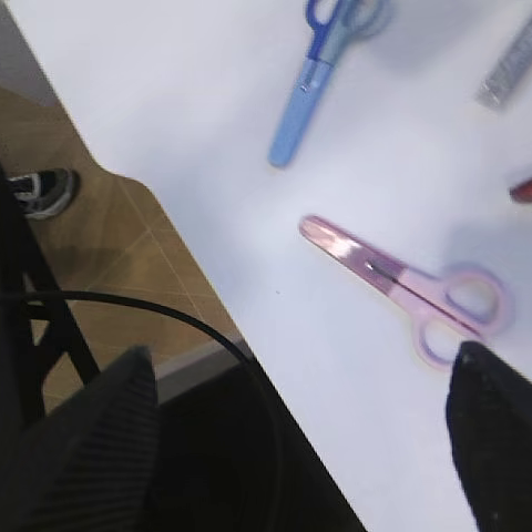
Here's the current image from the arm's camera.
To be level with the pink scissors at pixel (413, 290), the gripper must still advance 14.5 centimeters.
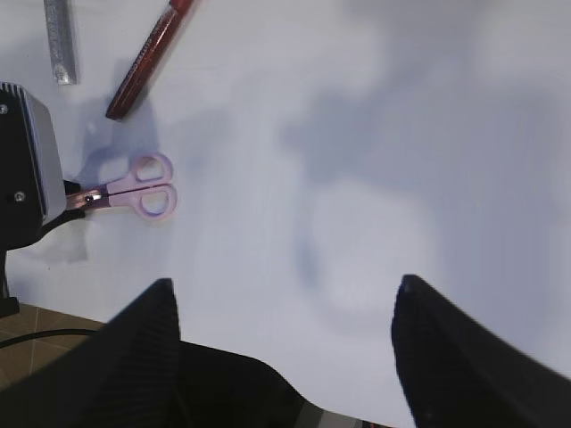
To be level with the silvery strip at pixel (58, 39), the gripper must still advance 27.8 centimeters.
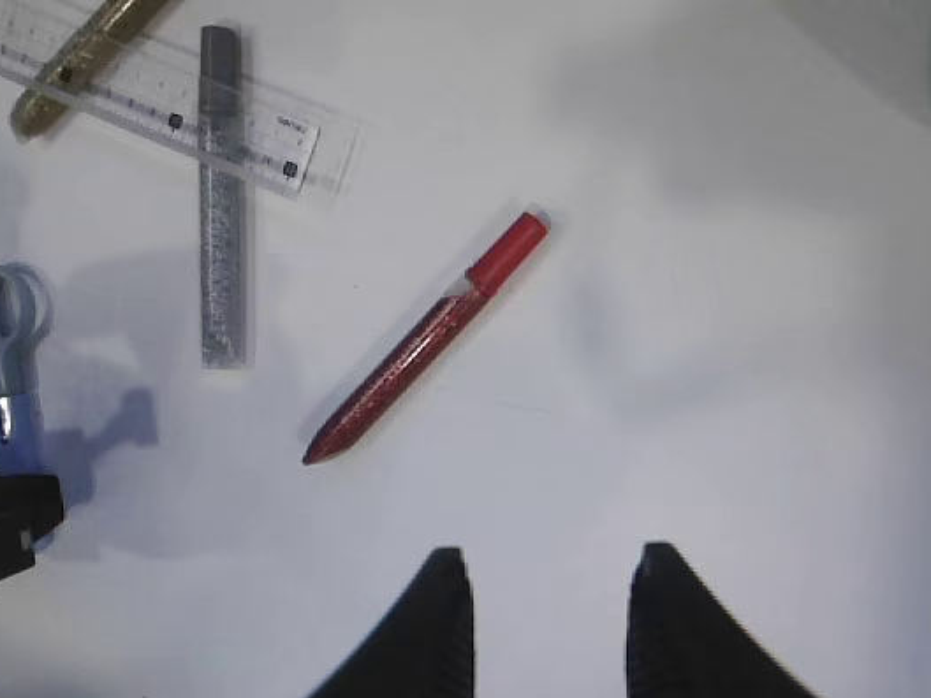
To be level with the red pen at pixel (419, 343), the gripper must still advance 20.5 centimeters.
